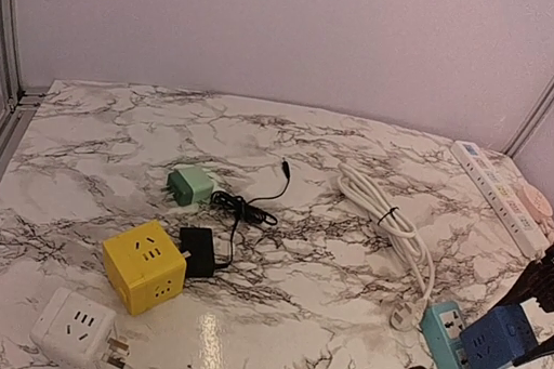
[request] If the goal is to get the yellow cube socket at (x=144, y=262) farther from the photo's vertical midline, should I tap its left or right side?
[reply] right
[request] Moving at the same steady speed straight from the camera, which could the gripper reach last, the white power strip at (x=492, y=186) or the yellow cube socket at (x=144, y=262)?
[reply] the white power strip
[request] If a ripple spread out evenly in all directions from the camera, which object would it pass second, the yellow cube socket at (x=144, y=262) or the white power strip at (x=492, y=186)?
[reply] the white power strip
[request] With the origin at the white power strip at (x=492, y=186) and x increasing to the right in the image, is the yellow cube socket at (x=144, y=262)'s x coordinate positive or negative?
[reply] negative
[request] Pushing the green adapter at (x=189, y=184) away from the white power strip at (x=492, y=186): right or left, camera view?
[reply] left
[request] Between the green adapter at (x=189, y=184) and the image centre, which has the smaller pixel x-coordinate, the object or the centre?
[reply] the object
